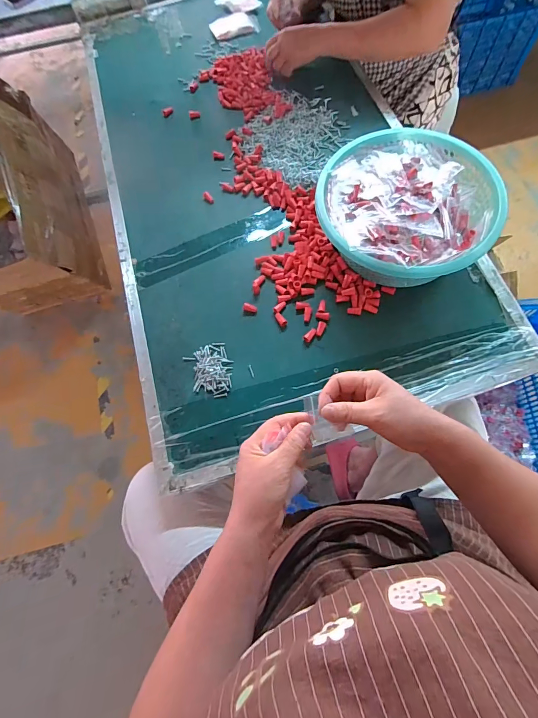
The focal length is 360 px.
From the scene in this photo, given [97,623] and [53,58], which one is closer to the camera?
[97,623]

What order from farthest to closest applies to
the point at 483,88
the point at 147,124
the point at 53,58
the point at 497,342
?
the point at 53,58 > the point at 483,88 > the point at 147,124 > the point at 497,342

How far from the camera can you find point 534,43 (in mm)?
1507

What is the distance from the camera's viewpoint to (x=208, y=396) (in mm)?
547

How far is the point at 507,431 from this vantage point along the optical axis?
1.190 m

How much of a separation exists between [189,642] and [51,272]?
1.122 meters

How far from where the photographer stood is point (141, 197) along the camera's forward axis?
69.8cm

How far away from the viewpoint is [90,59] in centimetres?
86.0

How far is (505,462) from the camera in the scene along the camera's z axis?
0.338m

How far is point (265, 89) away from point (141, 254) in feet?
1.536

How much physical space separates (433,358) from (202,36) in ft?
3.132

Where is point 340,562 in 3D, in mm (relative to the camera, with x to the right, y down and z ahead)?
(70, 196, 354)

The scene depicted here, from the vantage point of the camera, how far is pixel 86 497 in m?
1.255

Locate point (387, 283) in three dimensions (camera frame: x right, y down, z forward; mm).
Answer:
(196, -126, 574)

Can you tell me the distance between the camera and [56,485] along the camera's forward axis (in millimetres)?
1271

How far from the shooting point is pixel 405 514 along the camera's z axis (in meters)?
0.435

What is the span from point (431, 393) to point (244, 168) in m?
0.544

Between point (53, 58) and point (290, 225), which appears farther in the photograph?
point (53, 58)

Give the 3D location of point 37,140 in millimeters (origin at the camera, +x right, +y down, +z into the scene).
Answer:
(-760, -721, 1169)

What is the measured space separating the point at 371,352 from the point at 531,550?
30.1cm

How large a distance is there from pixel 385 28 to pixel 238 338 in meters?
0.700

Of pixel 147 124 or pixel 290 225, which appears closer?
pixel 290 225

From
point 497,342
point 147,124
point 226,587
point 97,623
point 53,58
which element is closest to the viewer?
point 226,587
